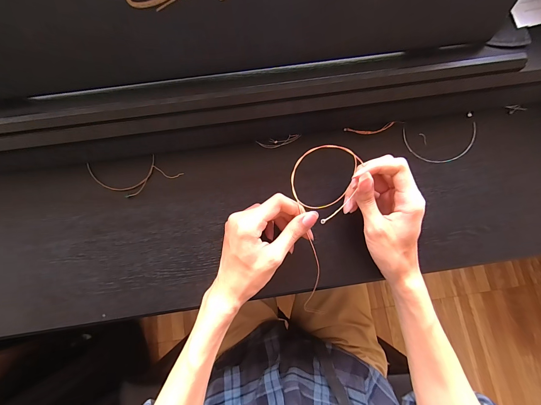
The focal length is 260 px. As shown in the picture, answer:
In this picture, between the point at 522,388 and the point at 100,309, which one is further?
the point at 522,388

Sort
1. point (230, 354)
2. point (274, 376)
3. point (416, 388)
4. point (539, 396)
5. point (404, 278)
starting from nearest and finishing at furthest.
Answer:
1. point (404, 278)
2. point (416, 388)
3. point (274, 376)
4. point (230, 354)
5. point (539, 396)

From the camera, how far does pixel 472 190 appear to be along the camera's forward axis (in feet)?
1.112

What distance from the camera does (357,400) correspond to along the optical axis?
15.43 inches

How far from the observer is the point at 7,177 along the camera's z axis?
0.320 metres

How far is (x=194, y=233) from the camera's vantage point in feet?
1.074

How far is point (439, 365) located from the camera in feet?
0.934

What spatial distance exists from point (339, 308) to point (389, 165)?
0.318 metres

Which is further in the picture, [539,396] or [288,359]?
[539,396]

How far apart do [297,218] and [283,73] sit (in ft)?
0.517

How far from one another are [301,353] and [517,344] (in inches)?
41.36

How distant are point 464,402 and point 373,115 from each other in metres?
0.337

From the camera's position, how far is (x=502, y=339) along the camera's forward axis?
990 mm

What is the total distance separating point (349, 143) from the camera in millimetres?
343

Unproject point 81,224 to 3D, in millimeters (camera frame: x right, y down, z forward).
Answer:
(-231, 27, 324)

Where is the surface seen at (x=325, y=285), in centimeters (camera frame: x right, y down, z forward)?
(7.0, 10.7, 33.7)

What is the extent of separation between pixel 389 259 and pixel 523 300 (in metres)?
1.165

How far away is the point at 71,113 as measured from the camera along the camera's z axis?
0.877ft

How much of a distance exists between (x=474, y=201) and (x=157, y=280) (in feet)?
1.347

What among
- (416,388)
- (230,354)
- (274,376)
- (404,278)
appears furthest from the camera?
(230,354)

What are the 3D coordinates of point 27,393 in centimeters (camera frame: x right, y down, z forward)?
(-62.5, 49.2, 68.1)

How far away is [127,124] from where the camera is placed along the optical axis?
0.911 ft

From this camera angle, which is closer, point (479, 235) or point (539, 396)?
point (479, 235)
